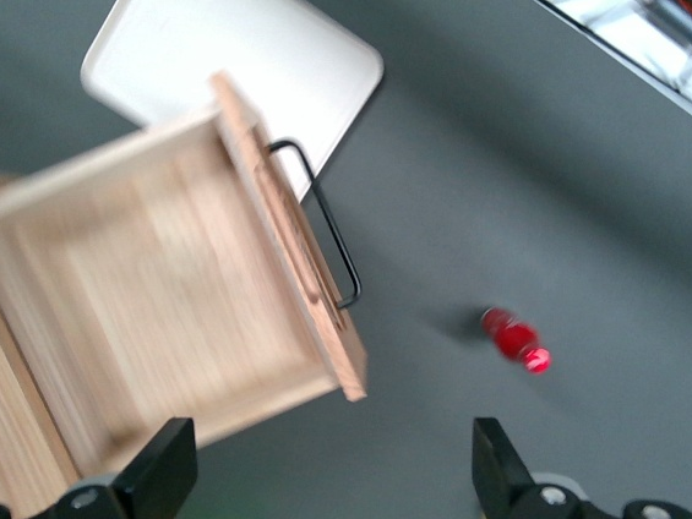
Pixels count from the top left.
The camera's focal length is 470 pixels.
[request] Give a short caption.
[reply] Open drawer beside a small bottle on a grey surface
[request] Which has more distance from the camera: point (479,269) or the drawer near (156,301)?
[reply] Point (479,269) is further away.
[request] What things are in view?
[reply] Open wooden drawer, white tray, small red bottle, black gripper fingers
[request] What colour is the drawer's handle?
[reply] Black
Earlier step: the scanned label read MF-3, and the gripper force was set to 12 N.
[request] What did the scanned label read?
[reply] The scanned label read MF-3.
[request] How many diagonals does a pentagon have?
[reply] A pentagon has five diagonals.
